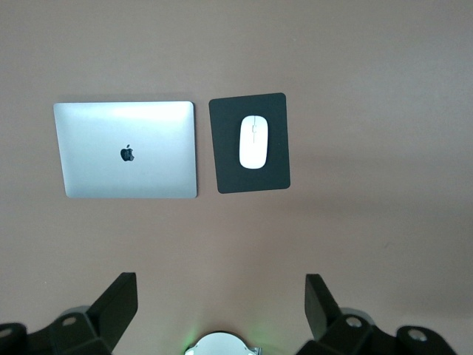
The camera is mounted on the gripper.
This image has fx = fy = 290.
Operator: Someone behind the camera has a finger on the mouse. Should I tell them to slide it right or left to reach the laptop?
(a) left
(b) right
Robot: (a) left
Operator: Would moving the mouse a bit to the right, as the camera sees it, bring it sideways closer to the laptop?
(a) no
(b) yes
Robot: (a) no
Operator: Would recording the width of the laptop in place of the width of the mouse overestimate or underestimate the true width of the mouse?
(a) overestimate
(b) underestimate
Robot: (a) overestimate
